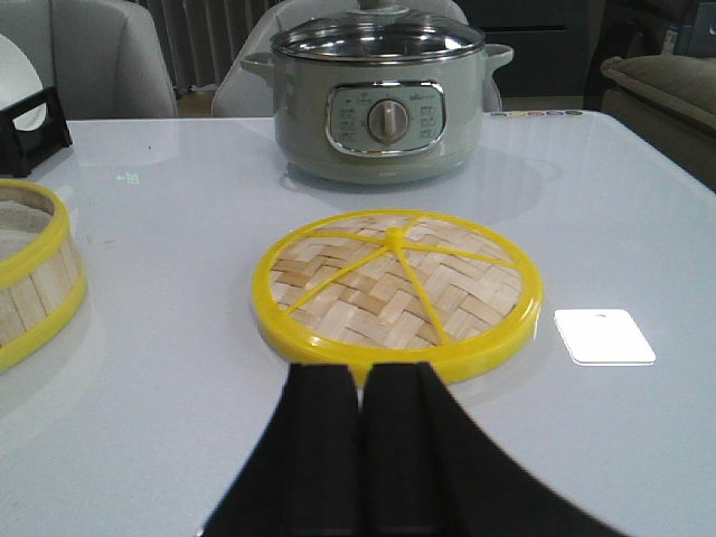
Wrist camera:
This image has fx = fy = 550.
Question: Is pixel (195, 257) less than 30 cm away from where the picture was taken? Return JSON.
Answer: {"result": false}

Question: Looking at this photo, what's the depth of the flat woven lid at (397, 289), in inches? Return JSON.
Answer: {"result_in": 15.2}

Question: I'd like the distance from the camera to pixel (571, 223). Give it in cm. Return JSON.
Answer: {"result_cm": 54.2}

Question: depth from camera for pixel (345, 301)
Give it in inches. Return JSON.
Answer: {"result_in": 15.1}

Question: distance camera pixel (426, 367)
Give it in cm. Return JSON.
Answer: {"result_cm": 11.1}

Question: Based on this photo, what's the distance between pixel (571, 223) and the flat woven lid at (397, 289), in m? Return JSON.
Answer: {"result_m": 0.246}

